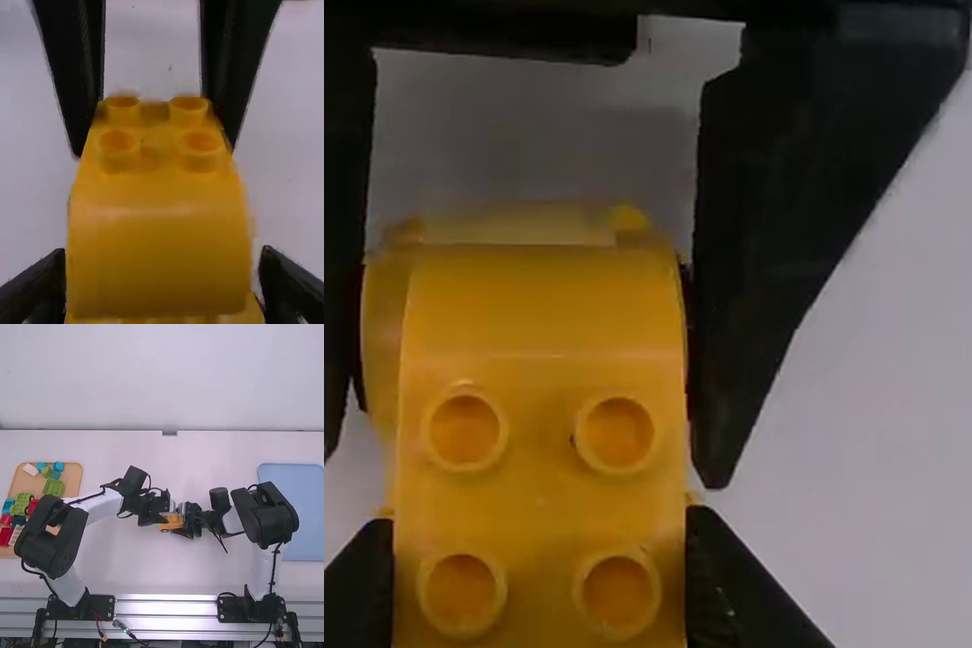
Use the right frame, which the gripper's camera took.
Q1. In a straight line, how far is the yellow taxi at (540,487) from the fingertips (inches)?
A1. 0.6

